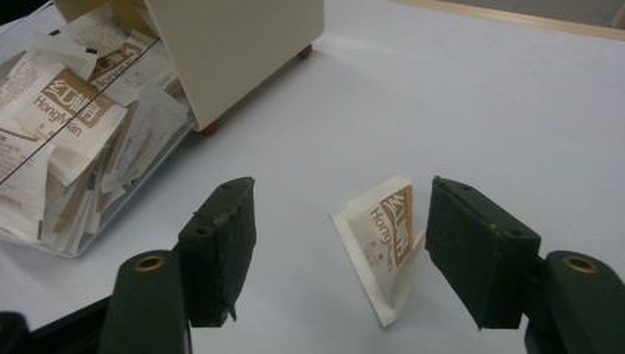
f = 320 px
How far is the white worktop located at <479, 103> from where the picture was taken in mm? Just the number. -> 243
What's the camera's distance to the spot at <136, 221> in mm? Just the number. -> 193
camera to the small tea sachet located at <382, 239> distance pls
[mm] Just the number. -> 163
